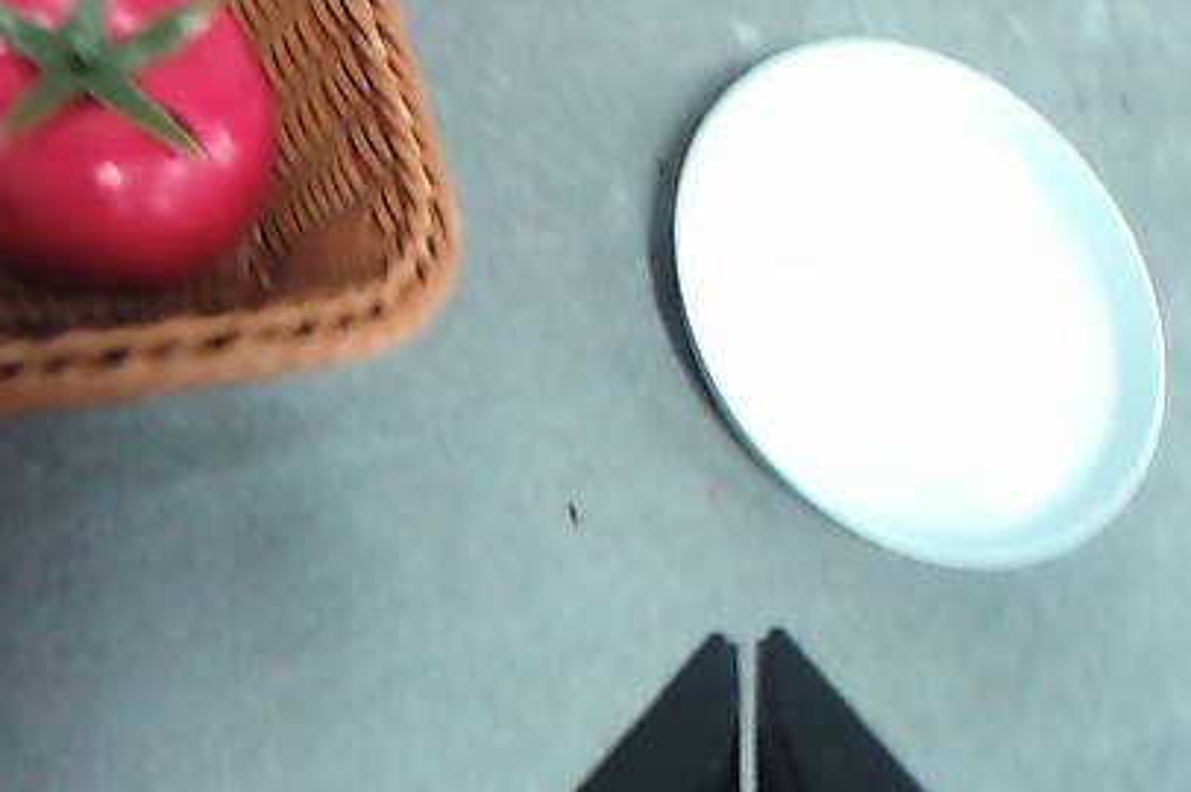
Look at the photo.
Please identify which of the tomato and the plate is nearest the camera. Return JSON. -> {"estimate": "tomato"}
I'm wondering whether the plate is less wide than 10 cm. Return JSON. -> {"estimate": false}
